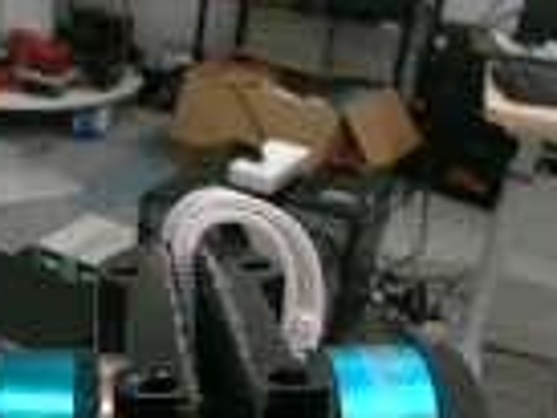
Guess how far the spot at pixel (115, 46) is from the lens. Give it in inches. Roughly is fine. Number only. 129
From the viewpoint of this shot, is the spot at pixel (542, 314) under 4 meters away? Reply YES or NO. YES
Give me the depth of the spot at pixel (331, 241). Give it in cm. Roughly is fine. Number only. 173
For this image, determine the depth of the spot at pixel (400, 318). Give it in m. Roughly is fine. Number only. 2.09
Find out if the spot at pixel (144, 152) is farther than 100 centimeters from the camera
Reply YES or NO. YES
